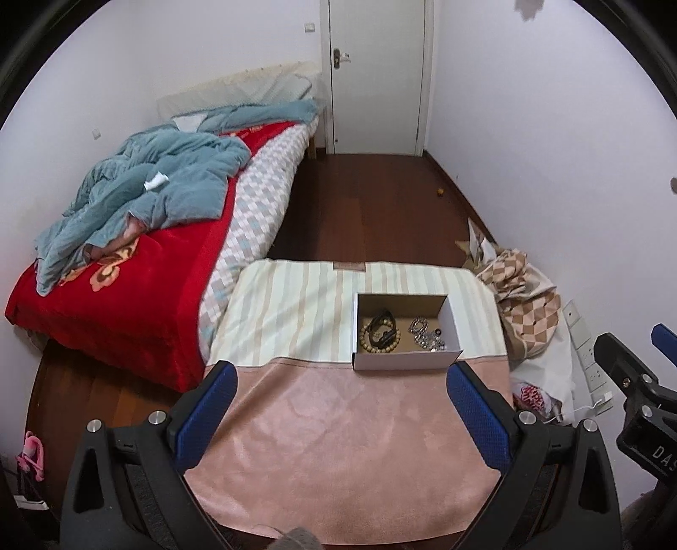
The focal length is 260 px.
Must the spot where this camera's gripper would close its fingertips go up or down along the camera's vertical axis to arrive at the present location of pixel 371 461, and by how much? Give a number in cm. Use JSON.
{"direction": "down", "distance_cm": 23.6}

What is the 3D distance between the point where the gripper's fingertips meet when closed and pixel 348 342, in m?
0.356

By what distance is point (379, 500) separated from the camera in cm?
29.0

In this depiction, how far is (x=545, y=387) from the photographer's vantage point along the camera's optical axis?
59.9cm

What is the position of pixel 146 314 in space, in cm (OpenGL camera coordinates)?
(-43.8, -6.3, -46.3)

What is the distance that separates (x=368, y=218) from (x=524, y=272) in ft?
3.129

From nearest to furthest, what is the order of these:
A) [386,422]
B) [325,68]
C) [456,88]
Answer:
1. [386,422]
2. [456,88]
3. [325,68]

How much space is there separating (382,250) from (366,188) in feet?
2.246

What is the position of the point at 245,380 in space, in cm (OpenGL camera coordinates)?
(-16.9, -16.7, -42.0)

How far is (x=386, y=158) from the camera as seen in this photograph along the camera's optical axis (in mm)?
2181

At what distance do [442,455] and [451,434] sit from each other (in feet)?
0.130

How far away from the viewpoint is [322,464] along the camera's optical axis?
334mm

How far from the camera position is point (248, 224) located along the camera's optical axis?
70.7 centimetres

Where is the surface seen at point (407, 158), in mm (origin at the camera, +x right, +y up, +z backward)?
(636, 1219, -2186)

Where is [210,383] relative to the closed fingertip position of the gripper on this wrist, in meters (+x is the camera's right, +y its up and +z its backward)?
(-0.052, -0.004, 0.040)

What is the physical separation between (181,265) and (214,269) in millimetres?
92

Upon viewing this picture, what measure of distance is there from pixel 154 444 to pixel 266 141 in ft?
4.806

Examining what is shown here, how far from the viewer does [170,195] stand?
25.72 inches

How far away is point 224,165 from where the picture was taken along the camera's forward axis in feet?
2.548

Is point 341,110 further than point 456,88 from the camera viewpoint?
Yes

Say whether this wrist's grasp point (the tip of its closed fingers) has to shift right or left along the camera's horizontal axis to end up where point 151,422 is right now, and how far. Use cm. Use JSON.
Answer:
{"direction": "left", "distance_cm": 6.3}

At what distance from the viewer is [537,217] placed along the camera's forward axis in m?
0.869

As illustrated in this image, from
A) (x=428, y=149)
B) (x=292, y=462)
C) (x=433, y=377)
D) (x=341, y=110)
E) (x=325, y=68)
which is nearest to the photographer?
(x=292, y=462)

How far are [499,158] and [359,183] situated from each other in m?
1.035

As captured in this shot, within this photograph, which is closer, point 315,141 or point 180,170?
point 180,170

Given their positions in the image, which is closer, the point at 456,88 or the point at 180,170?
the point at 180,170

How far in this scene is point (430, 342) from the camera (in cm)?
47.2
